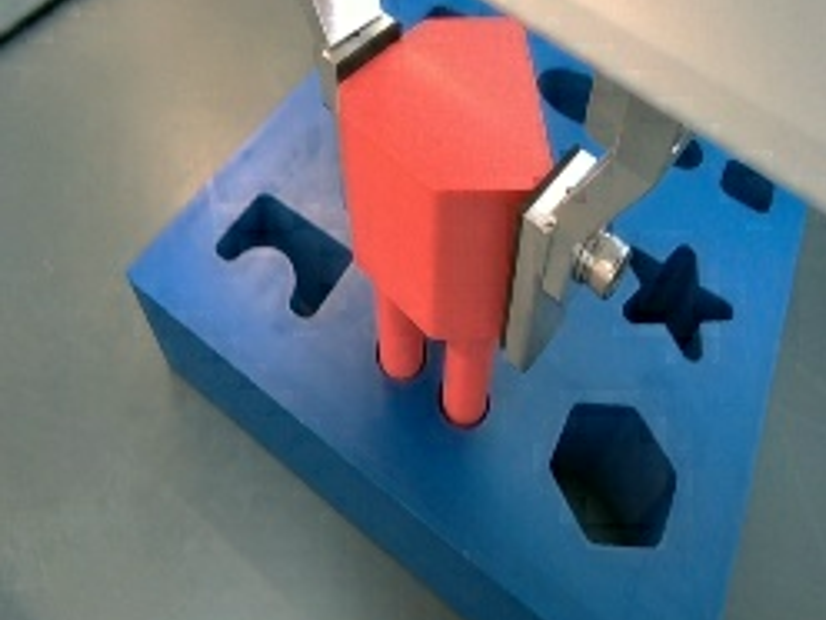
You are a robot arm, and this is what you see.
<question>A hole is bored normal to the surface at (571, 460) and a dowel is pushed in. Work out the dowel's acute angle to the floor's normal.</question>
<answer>Roughly 90°</answer>
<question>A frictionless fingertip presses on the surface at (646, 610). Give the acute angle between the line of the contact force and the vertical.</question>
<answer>Roughly 0°</answer>
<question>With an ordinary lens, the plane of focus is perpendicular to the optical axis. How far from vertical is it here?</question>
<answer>Roughly 51°</answer>
